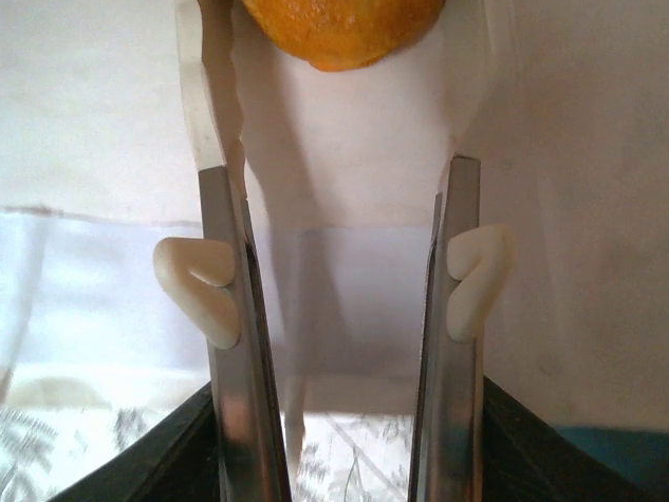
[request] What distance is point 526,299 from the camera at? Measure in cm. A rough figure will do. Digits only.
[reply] 19
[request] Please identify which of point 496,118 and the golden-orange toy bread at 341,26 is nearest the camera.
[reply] golden-orange toy bread at 341,26
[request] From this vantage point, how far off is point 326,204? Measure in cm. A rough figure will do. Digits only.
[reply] 18
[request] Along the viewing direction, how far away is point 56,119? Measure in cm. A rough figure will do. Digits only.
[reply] 16
